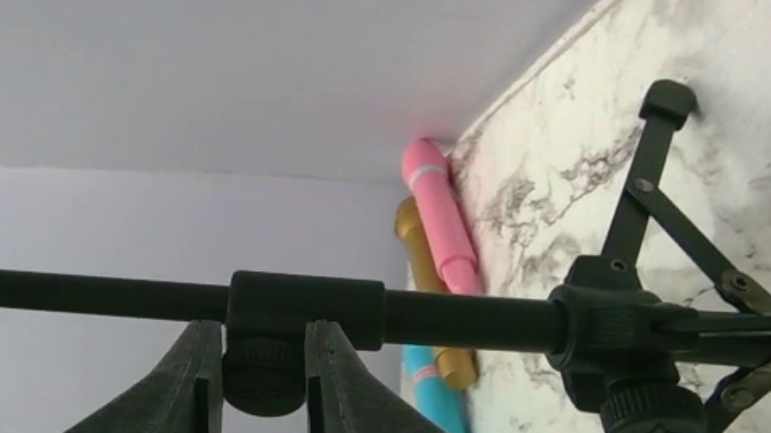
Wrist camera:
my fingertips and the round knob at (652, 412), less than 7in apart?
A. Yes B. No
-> A
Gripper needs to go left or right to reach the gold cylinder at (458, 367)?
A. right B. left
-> A
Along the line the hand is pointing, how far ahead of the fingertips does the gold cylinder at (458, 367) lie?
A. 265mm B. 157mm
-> B
